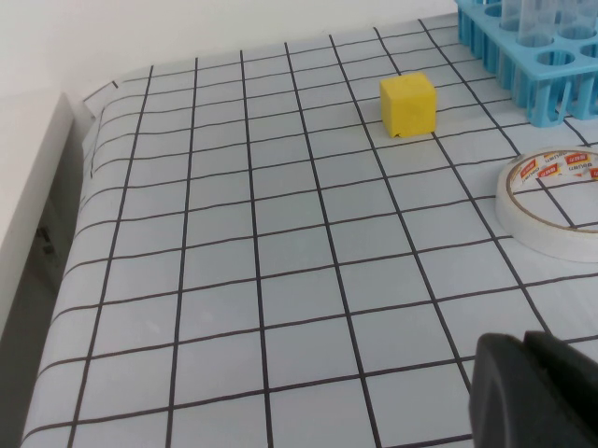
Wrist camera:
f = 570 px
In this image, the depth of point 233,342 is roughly 324 mm.
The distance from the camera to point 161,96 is 589 mm.
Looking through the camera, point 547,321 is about 310 mm away.
